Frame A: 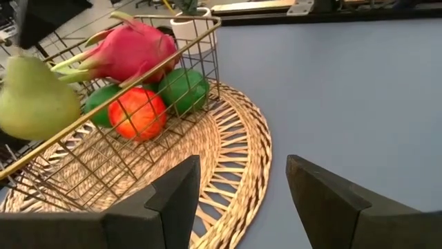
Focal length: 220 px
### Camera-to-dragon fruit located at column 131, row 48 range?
around 29.9 centimetres

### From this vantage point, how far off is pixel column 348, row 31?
around 44.5 centimetres

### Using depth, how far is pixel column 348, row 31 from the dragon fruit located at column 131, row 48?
around 41.1 centimetres

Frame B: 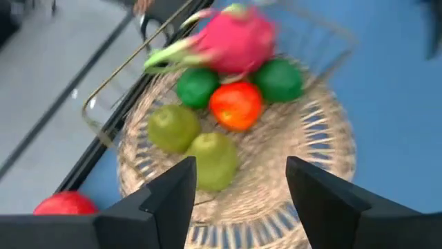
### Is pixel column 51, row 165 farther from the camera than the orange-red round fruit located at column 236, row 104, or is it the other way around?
pixel column 51, row 165

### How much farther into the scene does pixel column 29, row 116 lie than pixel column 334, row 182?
around 139.6 centimetres

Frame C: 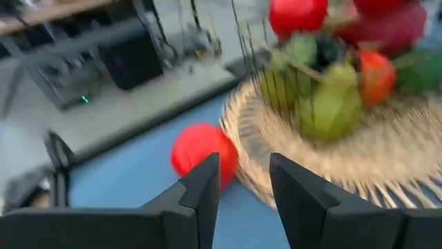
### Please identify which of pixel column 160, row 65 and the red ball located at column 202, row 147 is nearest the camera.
the red ball located at column 202, row 147

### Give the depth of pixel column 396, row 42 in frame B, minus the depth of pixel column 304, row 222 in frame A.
30.3 centimetres

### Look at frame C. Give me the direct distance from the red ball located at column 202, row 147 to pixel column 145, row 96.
around 201.4 centimetres

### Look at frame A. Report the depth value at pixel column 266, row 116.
around 32.2 centimetres

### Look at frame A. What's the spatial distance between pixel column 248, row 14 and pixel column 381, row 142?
around 49.1 centimetres

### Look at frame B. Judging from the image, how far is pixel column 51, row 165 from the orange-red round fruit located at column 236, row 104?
around 141.4 centimetres

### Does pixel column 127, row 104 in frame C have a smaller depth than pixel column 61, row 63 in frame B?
no

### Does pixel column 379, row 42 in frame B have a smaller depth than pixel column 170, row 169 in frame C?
no

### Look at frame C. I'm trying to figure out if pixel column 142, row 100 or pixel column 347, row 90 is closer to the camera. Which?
pixel column 347, row 90

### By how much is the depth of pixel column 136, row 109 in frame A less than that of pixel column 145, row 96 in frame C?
181.9 centimetres

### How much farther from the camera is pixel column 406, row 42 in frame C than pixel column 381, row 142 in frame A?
6.7 centimetres

